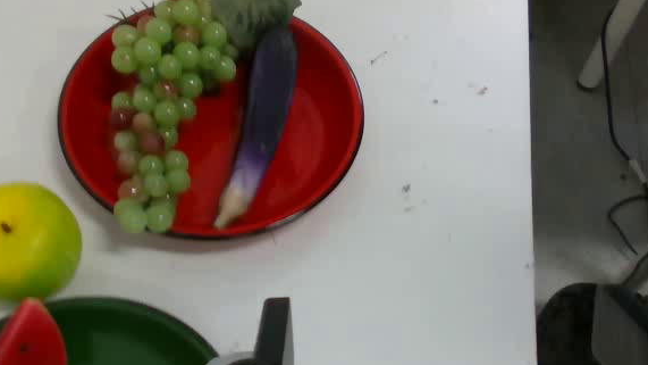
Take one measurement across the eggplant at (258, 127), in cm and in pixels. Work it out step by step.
True size ≈ 3.0 cm
Opposite edges: (244, 124), (282, 134)
Size in the image = √((282 − 244)² + (134 − 124)²) = 39 px
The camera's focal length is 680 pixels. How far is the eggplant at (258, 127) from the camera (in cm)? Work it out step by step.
Distance = focal length × true size ÷ size in the image = 680 × 3.0 ÷ 39 = 52.3 cm
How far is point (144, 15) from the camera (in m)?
0.575
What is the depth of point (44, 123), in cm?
57.5
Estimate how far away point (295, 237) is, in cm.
54.6
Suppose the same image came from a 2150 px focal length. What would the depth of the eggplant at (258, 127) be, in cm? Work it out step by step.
Distance = focal length × true size ÷ size in the image = 2150 × 3.0 ÷ 39 = 165.4 cm
